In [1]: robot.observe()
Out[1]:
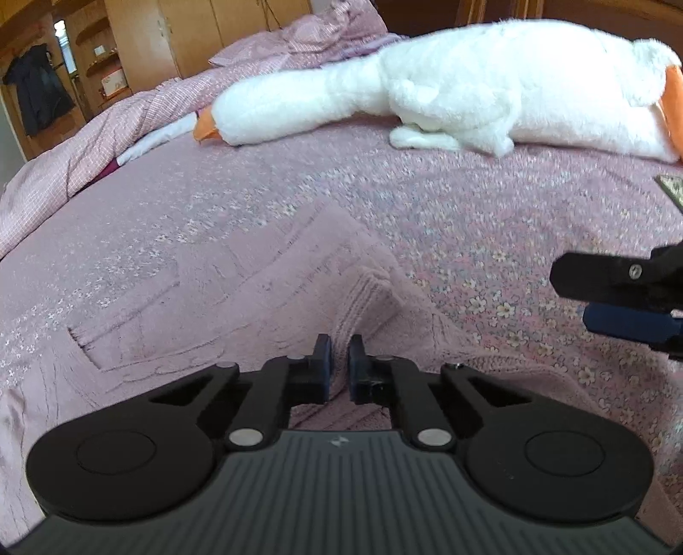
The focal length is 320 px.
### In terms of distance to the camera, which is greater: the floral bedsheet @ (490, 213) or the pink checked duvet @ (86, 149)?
pink checked duvet

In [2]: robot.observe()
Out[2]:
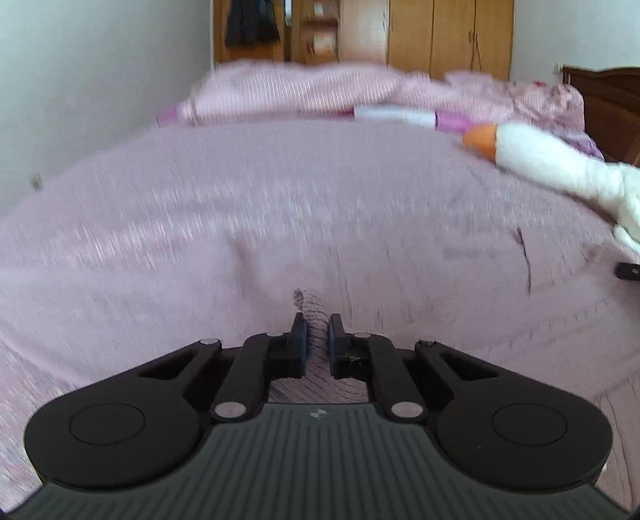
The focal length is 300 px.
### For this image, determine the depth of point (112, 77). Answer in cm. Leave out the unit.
142.9

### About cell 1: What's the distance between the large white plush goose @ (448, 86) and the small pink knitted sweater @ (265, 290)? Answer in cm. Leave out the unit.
31.2

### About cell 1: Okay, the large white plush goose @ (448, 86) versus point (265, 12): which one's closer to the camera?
large white plush goose @ (448, 86)

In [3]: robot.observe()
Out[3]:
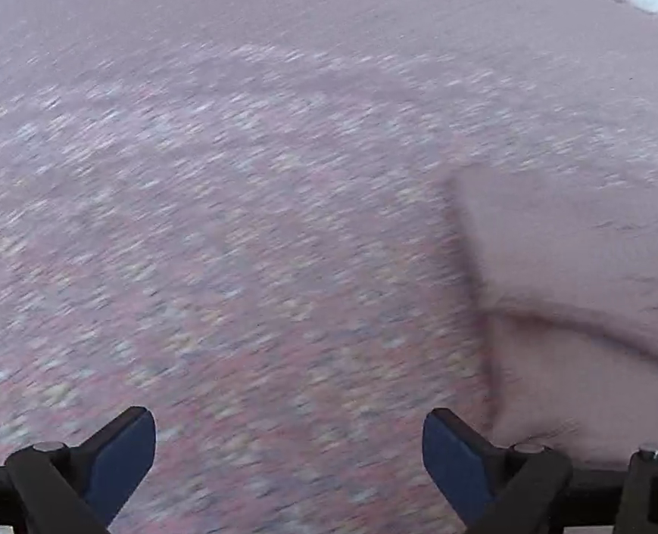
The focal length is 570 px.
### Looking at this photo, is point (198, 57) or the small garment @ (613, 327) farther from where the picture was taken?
point (198, 57)

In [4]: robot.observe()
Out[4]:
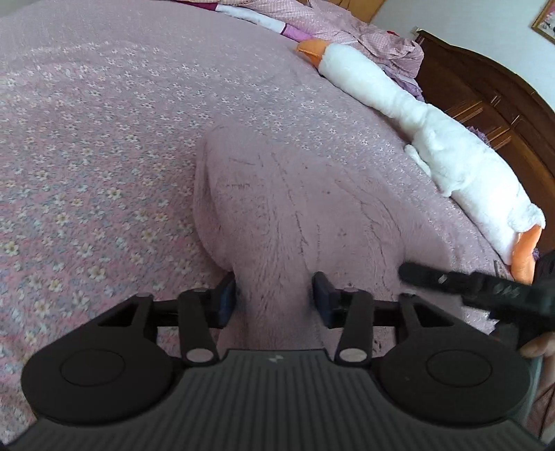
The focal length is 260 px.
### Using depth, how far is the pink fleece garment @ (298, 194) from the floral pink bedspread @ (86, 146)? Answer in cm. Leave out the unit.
18.6

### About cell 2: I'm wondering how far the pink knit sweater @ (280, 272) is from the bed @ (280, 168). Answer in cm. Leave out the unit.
26.8

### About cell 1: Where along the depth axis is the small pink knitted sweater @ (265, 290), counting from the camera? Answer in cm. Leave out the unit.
23.3

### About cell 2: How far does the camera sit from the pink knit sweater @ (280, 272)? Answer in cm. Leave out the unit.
25.3

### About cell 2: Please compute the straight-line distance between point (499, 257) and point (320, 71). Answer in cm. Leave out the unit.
91.6

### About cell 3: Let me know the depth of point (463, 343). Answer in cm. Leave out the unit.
23.0

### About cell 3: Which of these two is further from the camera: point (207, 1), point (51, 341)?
point (207, 1)

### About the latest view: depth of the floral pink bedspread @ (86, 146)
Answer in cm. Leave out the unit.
17.4

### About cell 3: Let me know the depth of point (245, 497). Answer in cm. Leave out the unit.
17.1

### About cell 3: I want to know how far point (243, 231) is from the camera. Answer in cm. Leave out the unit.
26.6

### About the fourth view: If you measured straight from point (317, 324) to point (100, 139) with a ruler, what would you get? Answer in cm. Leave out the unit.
22.9

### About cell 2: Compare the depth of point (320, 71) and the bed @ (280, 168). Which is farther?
point (320, 71)

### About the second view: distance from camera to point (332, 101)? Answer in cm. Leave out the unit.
90.7

